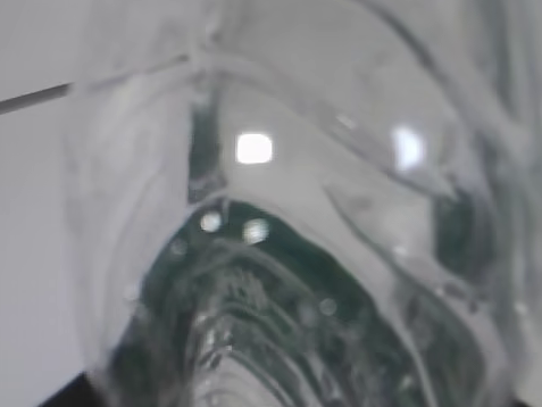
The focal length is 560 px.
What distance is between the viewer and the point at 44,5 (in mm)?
340

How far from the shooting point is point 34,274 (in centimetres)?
39.6

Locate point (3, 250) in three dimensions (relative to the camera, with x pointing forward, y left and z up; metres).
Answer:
(0.378, 0.177, -0.031)

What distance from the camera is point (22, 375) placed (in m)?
0.416

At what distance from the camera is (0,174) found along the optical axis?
1.181 feet

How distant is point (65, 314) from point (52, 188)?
0.324ft

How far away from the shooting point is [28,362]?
416mm

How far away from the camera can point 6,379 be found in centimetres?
41.0

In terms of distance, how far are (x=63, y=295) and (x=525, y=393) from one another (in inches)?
12.21

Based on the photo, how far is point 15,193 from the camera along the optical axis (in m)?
0.369

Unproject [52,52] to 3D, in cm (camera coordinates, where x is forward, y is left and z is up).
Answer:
(35.1, 13.7, 9.5)

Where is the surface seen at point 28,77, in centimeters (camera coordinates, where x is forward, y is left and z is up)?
(34.8, 15.1, 7.8)

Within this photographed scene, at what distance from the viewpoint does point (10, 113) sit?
351mm

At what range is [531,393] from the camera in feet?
1.050
